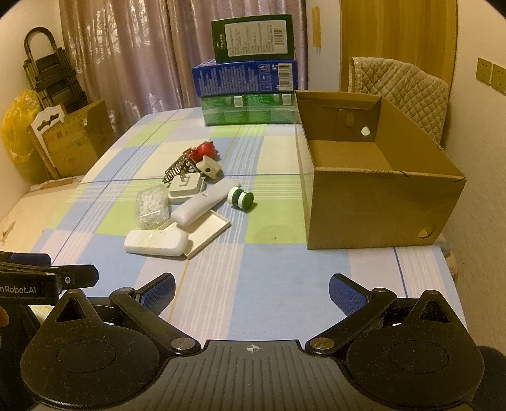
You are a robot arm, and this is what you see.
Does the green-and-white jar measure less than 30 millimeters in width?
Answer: nope
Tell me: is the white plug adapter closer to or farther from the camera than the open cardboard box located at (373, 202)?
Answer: farther
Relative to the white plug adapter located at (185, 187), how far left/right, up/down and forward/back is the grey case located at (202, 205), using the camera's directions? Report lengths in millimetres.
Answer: right by 40; down by 37; back by 36
